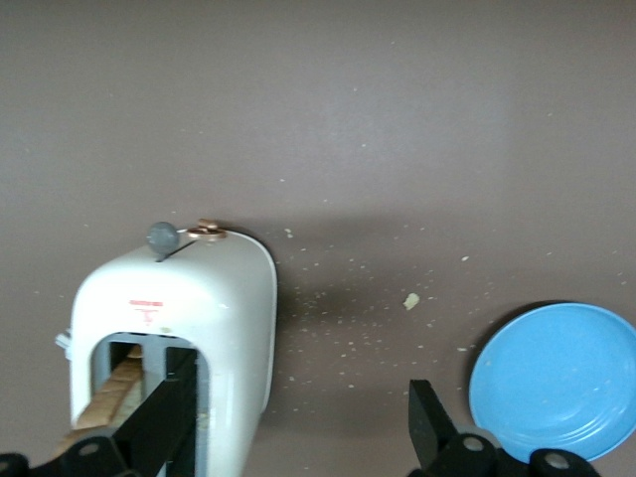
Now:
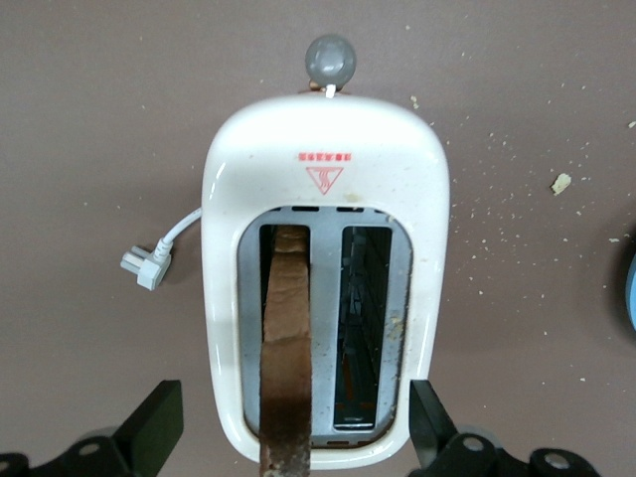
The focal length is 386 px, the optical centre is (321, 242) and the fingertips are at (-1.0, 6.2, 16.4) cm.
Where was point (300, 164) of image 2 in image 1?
[131, 306]
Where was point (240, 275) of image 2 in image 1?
[94, 374]
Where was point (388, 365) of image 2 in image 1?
[200, 447]
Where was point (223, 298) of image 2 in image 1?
[80, 389]
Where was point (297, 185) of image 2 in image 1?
[130, 319]
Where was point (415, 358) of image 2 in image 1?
[218, 445]
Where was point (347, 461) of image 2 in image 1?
out of view
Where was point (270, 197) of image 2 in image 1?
[112, 325]
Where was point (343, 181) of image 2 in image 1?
[159, 319]
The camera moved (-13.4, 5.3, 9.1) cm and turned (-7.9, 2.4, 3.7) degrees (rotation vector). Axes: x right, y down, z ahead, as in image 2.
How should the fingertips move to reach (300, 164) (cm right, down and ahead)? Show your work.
Match in image 1: (131, 306)
Lens distortion: small
Corrected for the turn = (131, 306) rotated by (7.9, -2.4, -3.7) degrees = (117, 266)
Disparity in x = 117 - 300 = -183 px
Pixels from centre = 117 - 321 = -204 px
Depth = (focal length * move right - pixels from centre * move ahead) / disparity = (386 * (-13.4) - (-204) * 9.1) / (-183) = (-5172.4 - (-1856.4)) / (-183) = -3316 / (-183) = 18.1 cm
Right of the camera = (x - centre x) * depth / focal length = (300 - 321) * 18.1 / 386 = -1.0 cm
Down from the camera = (y - centre y) * depth / focal length = (164 - 242) * 18.1 / 386 = -3.7 cm
Offset = (right, down, depth) - fingertips = (-1.0, -3.7, 18.1) - (-1.0, 6.2, 16.4) = (0.0, -9.9, 1.7) cm
Between the fingers? no
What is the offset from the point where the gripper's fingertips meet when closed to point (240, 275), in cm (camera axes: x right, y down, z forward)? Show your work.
Match in image 1: (94, 374)
Lens distortion: small
Corrected for the turn = (94, 374) rotated by (7.9, -2.4, -3.7) degrees = (88, 334)
Disparity in x = 88 - 240 = -152 px
Pixels from centre = 88 - 321 = -233 px
Depth = (focal length * move right - pixels from centre * move ahead) / disparity = (386 * (-13.4) - (-233) * 9.1) / (-152) = (-5172.4 - (-2120.3)) / (-152) = -3052.1 / (-152) = 20.1 cm
Right of the camera = (x - centre x) * depth / focal length = (240 - 321) * 20.1 / 386 = -4.2 cm
Down from the camera = (y - centre y) * depth / focal length = (275 - 242) * 20.1 / 386 = 1.7 cm
Offset = (right, down, depth) - fingertips = (-4.2, 1.7, 20.1) - (-1.0, 6.2, 16.4) = (-3.2, -4.5, 3.7) cm
Between the fingers? no
